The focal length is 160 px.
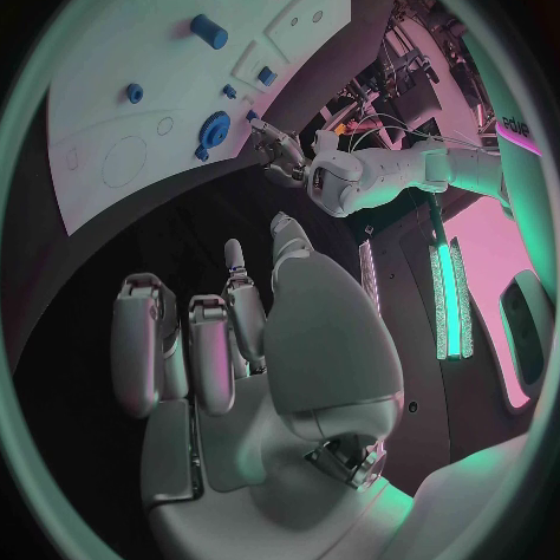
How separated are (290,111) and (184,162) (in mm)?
358

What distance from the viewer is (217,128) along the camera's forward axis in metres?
0.207

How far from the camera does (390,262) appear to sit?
1.897 meters

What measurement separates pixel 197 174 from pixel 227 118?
0.153 metres

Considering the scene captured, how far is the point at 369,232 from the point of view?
2394 mm

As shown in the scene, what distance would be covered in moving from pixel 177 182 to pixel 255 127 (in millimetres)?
187

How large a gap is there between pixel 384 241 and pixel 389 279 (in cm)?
69.4

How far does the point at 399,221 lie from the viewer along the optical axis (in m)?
2.151

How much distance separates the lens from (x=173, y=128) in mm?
147

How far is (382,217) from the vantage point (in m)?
2.270

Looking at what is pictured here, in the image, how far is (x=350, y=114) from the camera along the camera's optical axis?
1172 mm

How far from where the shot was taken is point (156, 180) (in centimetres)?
19.4

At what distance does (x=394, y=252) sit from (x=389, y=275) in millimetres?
379

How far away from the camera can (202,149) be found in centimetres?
22.9

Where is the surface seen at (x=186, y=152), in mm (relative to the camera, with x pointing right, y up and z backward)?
(-160, 175, -211)

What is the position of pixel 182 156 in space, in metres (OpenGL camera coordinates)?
(-0.166, 0.170, -0.210)

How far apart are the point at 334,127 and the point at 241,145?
1.478 metres

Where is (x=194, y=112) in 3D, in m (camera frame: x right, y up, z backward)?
(-0.119, 0.190, -0.157)
